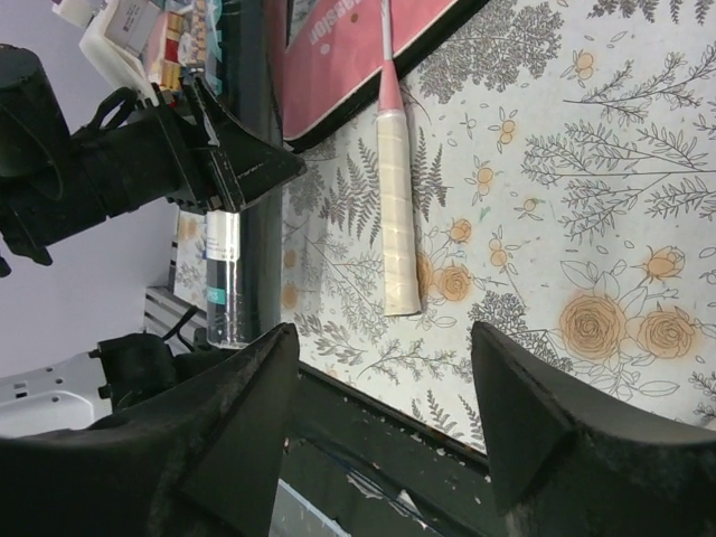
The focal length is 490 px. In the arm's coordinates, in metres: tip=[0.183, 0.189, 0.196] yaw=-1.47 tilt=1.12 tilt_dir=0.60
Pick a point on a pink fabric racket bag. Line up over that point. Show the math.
Pink fabric racket bag: at (327, 67)
Spot straight below the gripper: (615, 312)
Gap right in the picture ~ -0.241 m
Gap up in the picture ~ 0.221 m
Picture right, in the arm's axes = (cos(yaw), sin(yaw)) = (cos(-1.47), sin(-1.47)) = (0.101, -0.995)
Picture up, in the arm's axes = (-sin(yaw), cos(yaw)) = (0.995, 0.101)
Move = gap right * picture right + gap up * picture up = -0.241 * (0.101, -0.995) + 0.221 * (0.995, 0.101) = (0.196, 0.262) m
New position = tip + move = (0.183, 0.189) + (0.196, 0.262) = (0.379, 0.451) m
Length of the move = sqrt(0.196**2 + 0.262**2) = 0.327 m
Already lined up (within 0.02 m)? 0.327 >= 0.02, so no
